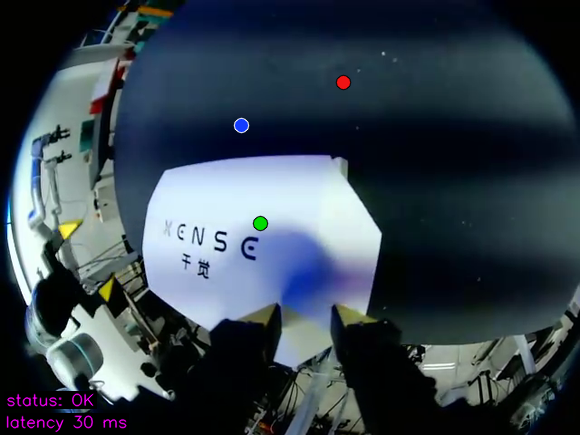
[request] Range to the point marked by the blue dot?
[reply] Approximately 0.163 metres.
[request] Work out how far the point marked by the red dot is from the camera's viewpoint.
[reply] Approximately 0.118 metres.
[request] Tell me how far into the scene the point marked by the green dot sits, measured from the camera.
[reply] Approximately 0.132 metres.
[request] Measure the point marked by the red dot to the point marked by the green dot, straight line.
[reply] Approximately 0.134 metres.
